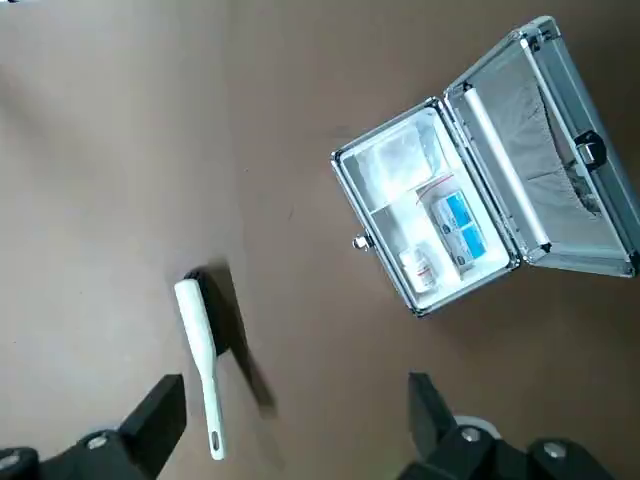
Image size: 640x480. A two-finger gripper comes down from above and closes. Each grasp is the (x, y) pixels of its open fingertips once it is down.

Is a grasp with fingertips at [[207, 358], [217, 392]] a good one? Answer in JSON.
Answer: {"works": false, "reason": "too_narrow"}

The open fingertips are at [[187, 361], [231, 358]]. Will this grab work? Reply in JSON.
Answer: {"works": true}

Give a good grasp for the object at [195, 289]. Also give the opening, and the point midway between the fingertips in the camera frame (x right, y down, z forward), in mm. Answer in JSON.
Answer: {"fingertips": [[187, 352], [228, 368]], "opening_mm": 72, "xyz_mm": [-184, 194, 628]}

